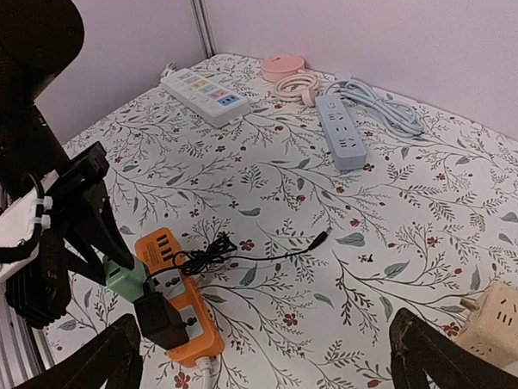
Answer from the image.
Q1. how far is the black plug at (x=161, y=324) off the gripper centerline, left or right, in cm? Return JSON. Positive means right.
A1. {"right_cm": -7.8}

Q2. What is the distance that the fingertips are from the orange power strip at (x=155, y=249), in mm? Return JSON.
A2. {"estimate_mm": 253}

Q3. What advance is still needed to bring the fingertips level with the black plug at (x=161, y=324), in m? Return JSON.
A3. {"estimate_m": 0.074}

